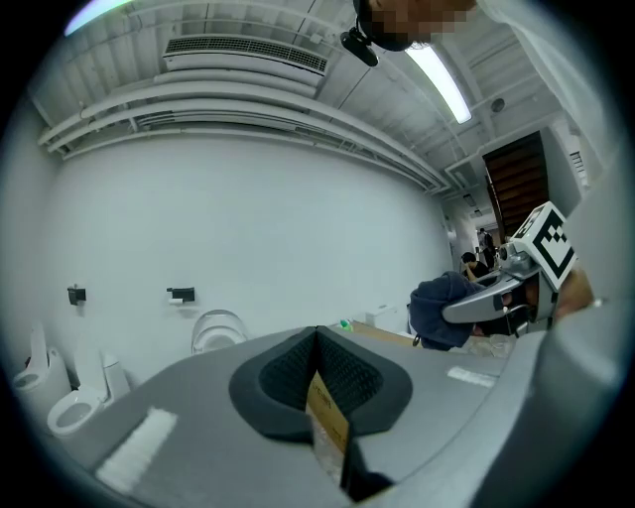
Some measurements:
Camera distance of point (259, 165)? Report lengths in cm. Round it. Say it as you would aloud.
One hundred twenty centimetres.
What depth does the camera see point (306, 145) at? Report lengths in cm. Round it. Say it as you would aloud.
One hundred forty-six centimetres.
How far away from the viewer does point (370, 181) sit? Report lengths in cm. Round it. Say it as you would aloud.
One hundred eighty-three centimetres.
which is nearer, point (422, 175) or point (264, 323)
Point (264, 323).
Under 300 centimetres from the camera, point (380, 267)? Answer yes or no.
Yes.
